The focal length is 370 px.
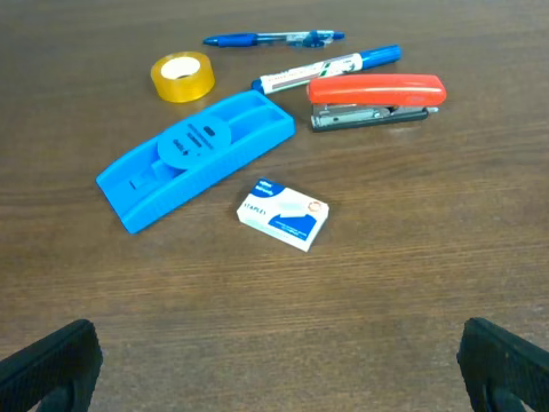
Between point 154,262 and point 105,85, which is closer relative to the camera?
point 154,262

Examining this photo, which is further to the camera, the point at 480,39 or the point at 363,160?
the point at 480,39

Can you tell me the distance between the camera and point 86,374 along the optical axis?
91 mm

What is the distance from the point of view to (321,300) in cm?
21.4

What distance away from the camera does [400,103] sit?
27.6 centimetres

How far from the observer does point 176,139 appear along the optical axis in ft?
0.888

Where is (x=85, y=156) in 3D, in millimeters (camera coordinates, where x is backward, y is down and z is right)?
(-308, -41, -155)

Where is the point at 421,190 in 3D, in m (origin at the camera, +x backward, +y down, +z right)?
(-0.253, -0.011, 0.101)

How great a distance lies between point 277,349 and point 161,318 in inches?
2.77

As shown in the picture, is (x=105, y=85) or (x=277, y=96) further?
(x=105, y=85)

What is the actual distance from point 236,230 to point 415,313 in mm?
121

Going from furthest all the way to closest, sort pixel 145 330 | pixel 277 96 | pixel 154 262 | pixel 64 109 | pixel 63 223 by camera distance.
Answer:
1. pixel 64 109
2. pixel 277 96
3. pixel 63 223
4. pixel 154 262
5. pixel 145 330

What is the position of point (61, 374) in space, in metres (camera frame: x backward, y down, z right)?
(-0.080, 0.036, -0.046)

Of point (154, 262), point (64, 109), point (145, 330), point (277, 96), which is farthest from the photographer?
point (64, 109)

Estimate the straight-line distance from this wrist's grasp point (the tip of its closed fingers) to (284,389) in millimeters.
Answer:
111

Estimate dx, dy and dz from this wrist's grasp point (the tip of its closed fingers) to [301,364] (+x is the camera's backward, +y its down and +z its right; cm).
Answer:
(-10.0, 4.9, 1.3)

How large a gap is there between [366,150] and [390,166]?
0.023m

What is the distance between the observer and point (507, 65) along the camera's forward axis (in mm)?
324

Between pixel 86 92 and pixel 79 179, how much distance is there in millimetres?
117

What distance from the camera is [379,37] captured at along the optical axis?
36.9cm

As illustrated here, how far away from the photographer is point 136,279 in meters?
0.234

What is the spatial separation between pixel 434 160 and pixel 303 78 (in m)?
0.132

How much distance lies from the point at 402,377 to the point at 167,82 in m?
0.289

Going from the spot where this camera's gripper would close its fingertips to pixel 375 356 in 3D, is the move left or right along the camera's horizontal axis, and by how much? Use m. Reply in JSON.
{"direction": "right", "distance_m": 0.052}

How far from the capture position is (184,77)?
1.075ft

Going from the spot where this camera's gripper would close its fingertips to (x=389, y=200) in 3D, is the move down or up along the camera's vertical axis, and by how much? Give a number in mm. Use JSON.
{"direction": "up", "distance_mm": 37}

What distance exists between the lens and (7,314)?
0.754ft
